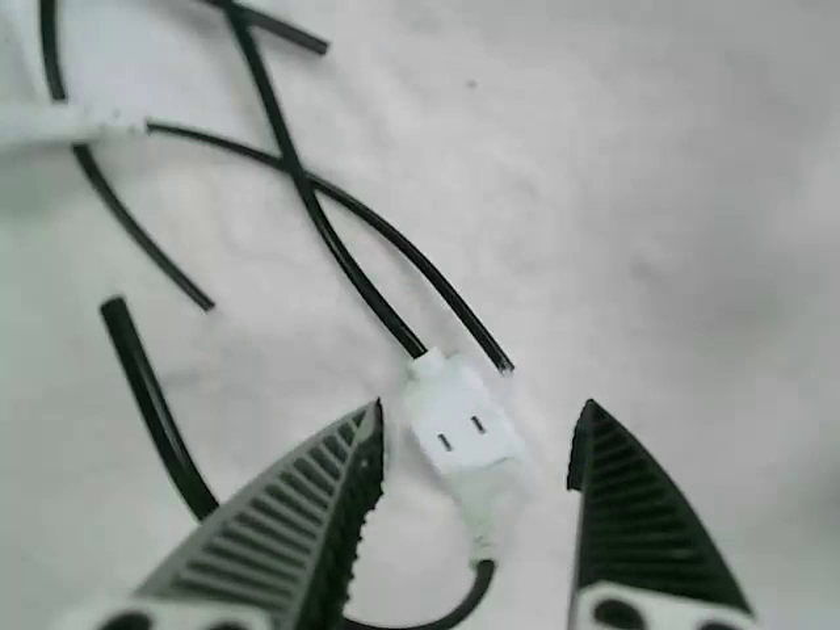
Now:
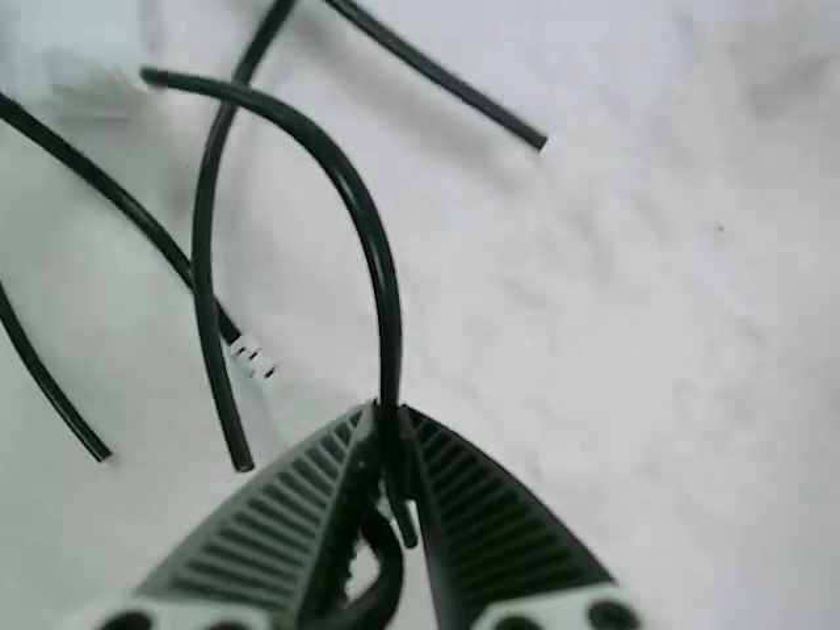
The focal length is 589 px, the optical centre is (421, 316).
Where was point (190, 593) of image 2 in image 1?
on the gripper
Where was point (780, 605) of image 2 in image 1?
hidden
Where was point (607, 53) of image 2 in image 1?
out of view
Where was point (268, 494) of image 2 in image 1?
on the gripper
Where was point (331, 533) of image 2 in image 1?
on the gripper
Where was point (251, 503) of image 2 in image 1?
on the gripper
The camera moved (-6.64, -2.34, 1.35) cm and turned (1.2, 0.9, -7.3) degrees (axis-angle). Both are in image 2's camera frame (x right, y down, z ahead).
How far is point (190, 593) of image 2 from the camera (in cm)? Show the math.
In image 1: it moves with the camera, so can't triangulate
Depth ~ 8.1 cm
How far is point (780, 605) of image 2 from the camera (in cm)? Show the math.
In image 1: hidden, so can't triangulate
Depth ~ 20.1 cm
